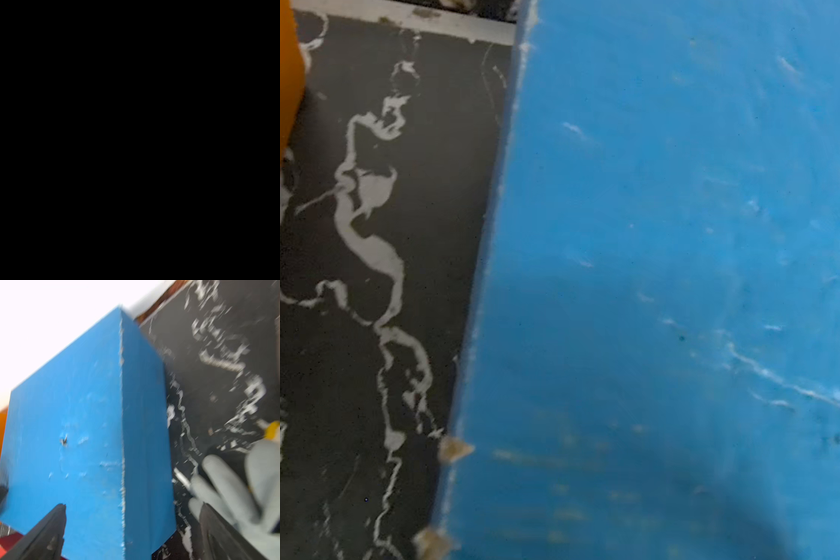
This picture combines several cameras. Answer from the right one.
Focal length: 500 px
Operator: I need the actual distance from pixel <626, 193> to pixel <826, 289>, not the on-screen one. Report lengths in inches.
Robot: 2.0
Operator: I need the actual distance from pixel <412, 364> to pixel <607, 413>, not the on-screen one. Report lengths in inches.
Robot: 5.1
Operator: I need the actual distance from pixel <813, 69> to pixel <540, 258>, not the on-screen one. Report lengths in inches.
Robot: 3.7
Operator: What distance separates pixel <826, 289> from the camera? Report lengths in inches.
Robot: 4.4
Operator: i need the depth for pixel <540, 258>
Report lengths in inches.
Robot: 3.8
